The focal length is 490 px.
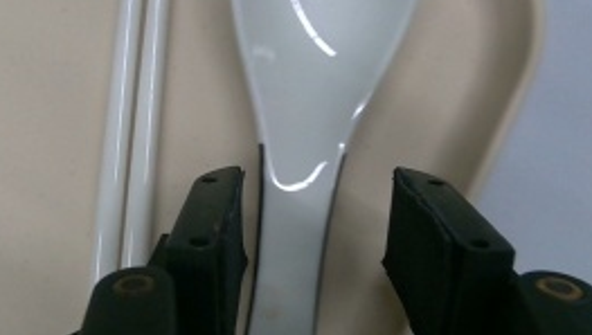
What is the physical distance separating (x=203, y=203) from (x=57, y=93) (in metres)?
0.06

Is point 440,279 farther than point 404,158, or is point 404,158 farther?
point 404,158

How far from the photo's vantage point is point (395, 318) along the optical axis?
118 mm

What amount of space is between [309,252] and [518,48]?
0.233 ft

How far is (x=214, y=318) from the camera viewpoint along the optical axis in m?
0.07

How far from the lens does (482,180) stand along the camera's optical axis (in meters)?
0.12

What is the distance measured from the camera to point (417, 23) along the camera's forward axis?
0.12m

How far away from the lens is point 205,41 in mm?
118

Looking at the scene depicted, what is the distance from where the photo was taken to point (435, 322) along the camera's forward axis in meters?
0.08

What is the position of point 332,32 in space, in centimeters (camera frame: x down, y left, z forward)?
(-3.0, -0.8, 11.0)

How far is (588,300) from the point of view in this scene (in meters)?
0.07

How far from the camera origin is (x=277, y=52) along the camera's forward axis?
0.356 ft

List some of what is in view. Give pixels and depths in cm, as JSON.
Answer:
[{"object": "white ceramic spoon", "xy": [327, 32], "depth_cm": 11.0}]

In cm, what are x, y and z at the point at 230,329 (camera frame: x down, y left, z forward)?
(2.6, 1.1, 7.8)

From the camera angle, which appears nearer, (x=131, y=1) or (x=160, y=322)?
(x=160, y=322)

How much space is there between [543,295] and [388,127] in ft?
0.21

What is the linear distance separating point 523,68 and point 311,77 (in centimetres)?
5.1

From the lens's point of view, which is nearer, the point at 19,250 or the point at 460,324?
the point at 460,324
